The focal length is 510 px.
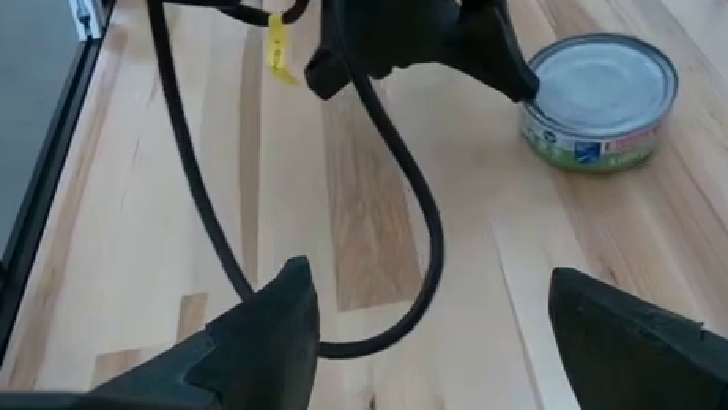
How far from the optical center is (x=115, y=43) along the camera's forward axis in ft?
1.490

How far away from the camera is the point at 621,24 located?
0.363m

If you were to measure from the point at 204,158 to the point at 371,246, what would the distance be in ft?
0.463

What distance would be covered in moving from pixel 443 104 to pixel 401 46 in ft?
0.386

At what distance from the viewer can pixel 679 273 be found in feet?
0.822

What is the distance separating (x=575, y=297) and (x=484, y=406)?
0.159 m

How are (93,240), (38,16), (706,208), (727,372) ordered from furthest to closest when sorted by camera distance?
(38,16) → (93,240) → (706,208) → (727,372)

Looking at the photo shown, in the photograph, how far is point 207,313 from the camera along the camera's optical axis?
284mm

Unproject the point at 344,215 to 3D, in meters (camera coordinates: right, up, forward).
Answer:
(-0.011, -0.006, 0.307)

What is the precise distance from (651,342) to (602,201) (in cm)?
23.3

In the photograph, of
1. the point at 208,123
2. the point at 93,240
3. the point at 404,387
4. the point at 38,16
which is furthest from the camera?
the point at 38,16

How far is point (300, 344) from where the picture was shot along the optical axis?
92 millimetres

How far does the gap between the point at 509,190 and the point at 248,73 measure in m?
0.224

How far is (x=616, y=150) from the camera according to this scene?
11.03 inches

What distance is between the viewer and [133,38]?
1.485 feet

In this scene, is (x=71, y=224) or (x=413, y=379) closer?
(x=413, y=379)

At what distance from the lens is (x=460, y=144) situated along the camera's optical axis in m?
0.323

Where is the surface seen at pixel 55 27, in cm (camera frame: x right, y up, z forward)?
(-28.6, 16.5, 48.5)

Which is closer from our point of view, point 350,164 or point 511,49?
point 511,49

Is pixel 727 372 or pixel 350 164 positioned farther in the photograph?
pixel 350 164

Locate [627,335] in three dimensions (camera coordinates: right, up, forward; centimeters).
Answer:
(4.1, -2.0, 7.6)

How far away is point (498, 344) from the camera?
9.72 inches
